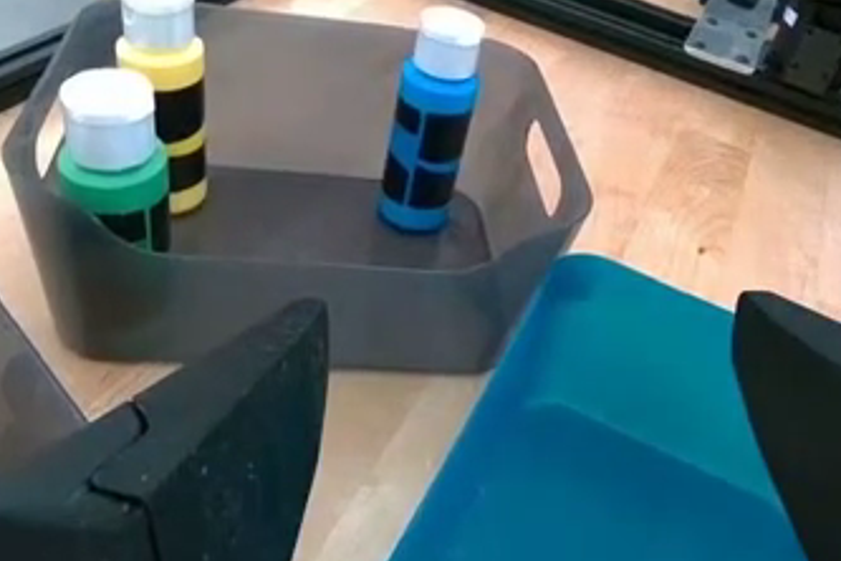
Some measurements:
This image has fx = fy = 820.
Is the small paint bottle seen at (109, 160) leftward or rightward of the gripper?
left

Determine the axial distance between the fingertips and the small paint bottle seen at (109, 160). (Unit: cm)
approx. 14.1 centimetres

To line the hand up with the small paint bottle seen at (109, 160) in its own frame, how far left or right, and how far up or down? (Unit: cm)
11.6 centimetres left / 2.5 centimetres down

